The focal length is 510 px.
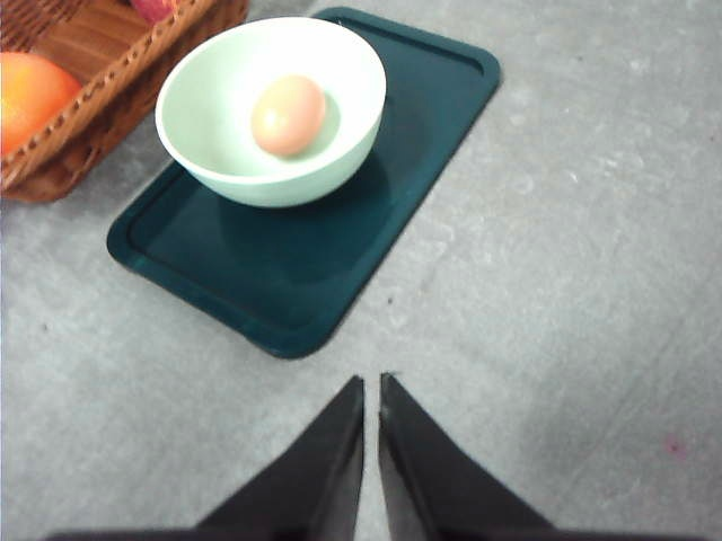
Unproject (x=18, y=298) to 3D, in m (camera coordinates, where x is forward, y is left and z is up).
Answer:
(0.316, 0.217, -0.018)

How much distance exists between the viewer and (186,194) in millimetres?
341

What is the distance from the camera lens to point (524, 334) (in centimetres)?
27.9

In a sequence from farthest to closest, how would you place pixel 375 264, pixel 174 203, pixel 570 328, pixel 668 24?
pixel 668 24, pixel 174 203, pixel 375 264, pixel 570 328

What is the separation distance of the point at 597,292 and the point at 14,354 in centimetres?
33.6

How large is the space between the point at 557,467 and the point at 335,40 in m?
0.279

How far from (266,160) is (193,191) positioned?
0.053m

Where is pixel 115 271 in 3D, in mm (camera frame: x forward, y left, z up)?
(320, 159, -1)

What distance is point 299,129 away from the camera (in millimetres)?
316

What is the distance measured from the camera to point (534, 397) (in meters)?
0.263

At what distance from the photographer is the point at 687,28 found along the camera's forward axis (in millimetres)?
384

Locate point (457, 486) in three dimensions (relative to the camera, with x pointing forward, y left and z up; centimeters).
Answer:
(7.6, -1.3, -3.2)

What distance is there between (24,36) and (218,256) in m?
0.290

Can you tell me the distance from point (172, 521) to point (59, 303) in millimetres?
151

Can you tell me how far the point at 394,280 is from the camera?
30.2 cm

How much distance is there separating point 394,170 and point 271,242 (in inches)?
3.69

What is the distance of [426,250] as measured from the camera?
1.017 ft

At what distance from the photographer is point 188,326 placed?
0.297m

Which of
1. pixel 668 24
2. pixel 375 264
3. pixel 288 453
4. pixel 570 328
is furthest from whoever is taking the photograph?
pixel 668 24

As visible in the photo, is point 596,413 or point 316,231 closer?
point 596,413

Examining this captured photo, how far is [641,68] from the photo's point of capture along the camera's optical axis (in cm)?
36.8

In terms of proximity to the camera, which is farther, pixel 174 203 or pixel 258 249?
pixel 174 203
